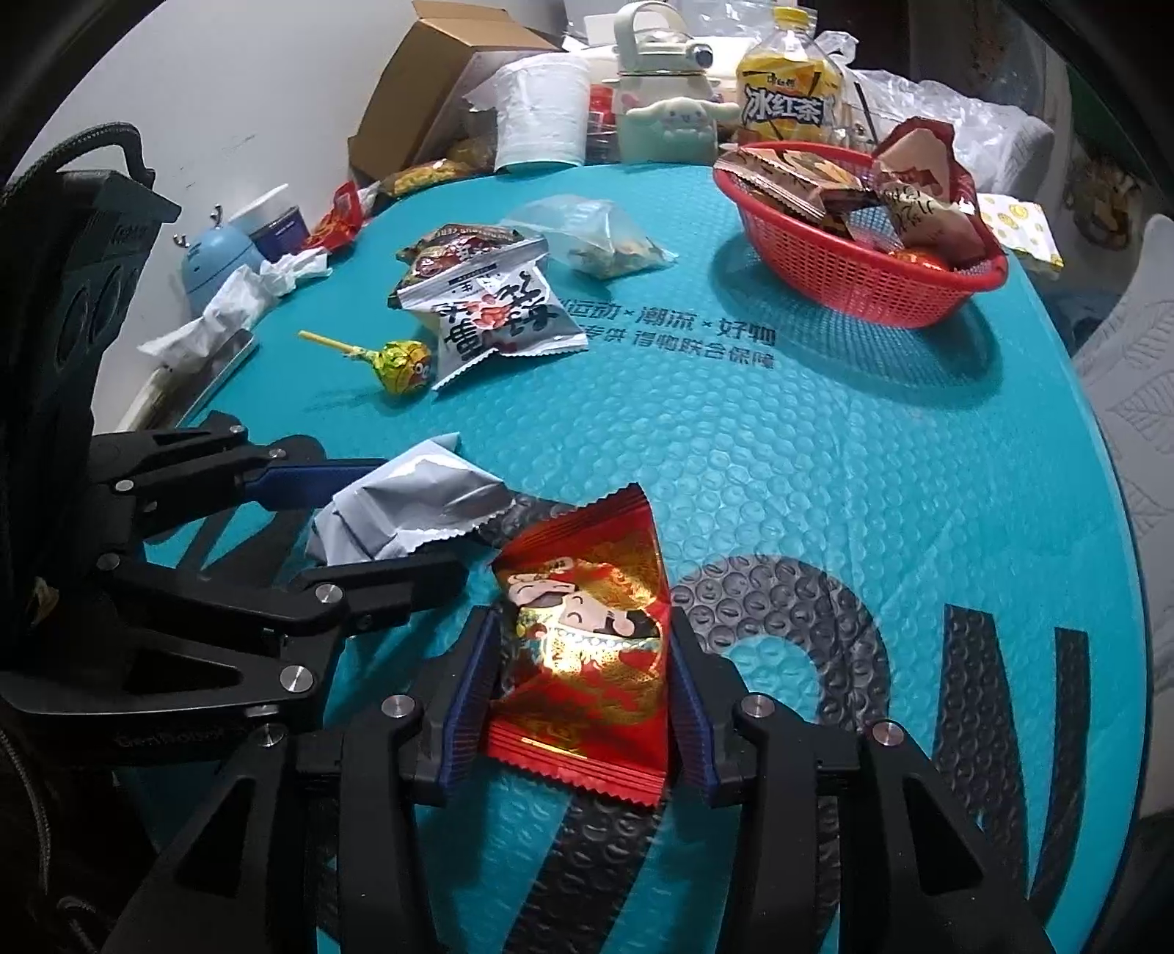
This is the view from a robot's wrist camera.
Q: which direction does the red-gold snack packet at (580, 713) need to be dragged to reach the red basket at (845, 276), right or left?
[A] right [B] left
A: [A] right
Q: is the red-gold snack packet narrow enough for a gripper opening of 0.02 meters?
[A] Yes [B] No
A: [B] No
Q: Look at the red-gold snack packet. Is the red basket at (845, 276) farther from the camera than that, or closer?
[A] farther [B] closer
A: [A] farther
